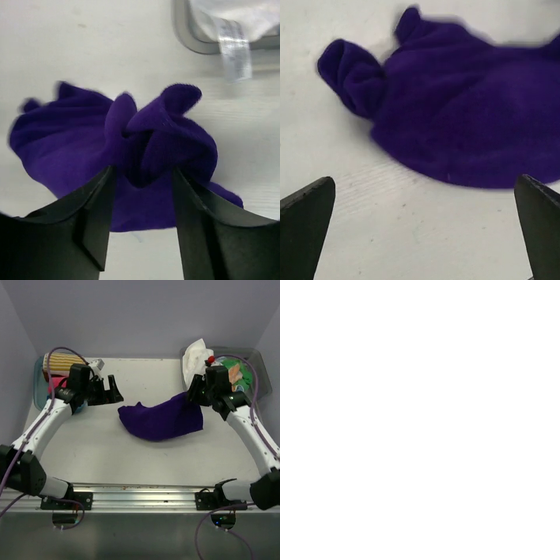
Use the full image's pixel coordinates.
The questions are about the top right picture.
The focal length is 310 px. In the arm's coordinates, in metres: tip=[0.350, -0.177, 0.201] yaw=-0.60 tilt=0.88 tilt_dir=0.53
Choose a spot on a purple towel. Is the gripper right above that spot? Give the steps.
Purple towel: at (501, 118)
Where the gripper would land: (347, 141)
Gap right in the picture ≈ 0.150 m
Gap up in the picture ≈ 0.024 m
Picture right, in the arm's axes = (cos(yaw), sin(yaw)) = (cos(-0.60), sin(-0.60)) = (0.825, -0.565)
Picture up, in the arm's axes = (-sin(yaw), cos(yaw)) = (0.565, 0.825)
Move = gap right × picture right + gap up × picture up = 0.150 × (0.825, -0.565) + 0.024 × (0.565, 0.825) = (0.137, -0.065) m
Target = tip + move = (0.350, -0.177) + (0.137, -0.065) = (0.487, -0.242) m
Length of the move = √(0.137² + (-0.065)²) = 0.152 m
Lined up (within 0.02 m)? 0.152 ≥ 0.02, so no
